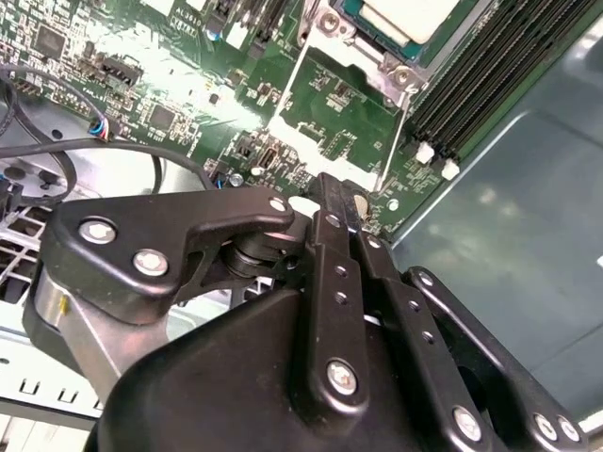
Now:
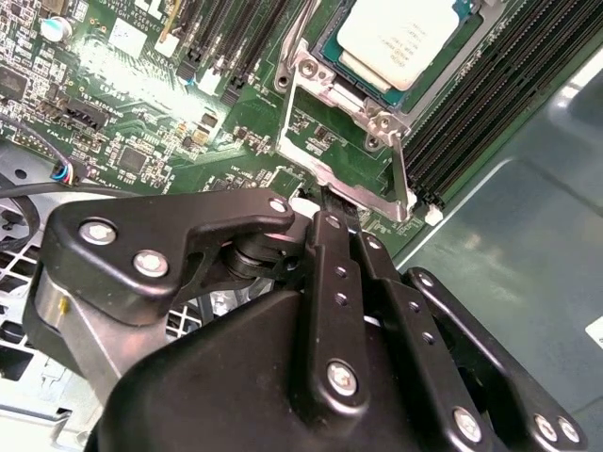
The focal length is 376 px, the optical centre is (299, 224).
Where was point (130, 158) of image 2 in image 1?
[160, 116]
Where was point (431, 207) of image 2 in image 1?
[448, 161]
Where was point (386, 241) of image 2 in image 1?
[403, 198]
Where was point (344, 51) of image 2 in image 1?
[364, 4]
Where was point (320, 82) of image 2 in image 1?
[341, 37]
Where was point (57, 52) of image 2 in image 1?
[93, 10]
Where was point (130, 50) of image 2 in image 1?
[160, 7]
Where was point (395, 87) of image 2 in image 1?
[413, 40]
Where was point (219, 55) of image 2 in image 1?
[245, 10]
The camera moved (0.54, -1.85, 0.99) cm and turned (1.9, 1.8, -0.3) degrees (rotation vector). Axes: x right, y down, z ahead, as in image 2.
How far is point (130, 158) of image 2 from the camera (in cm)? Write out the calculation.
Match in image 1: (160, 116)
Lens distortion: small
Without the rotation = (160, 116) rotated by (-1.9, -1.8, 0.3) degrees = (148, 127)
Parallax in y = 127 - 158 = -31 px
Pixels from centre = 127 - 224 = -97 px
Depth = (focal length · move down - pixels from centre · move ahead) / parallax = (376 · (-1.85) - (-97) · 0.99) / (-31) = (-695.6 - (-96.03)) / (-31) = -599.57 / (-31) = 19.3 cm
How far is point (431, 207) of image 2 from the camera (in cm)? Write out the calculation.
Match in image 1: (448, 161)
Lens distortion: small
Without the rotation = (448, 161) rotated by (-1.9, -1.8, 0.3) degrees = (434, 175)
Parallax in y = 175 - 207 = -32 px
Pixels from centre = 175 - 224 = -49 px
Depth = (focal length · move down - pixels from centre · move ahead) / parallax = (376 · (-1.85) - (-49) · 0.99) / (-32) = (-695.6 - (-48.51)) / (-32) = -647.09 / (-32) = 20.2 cm
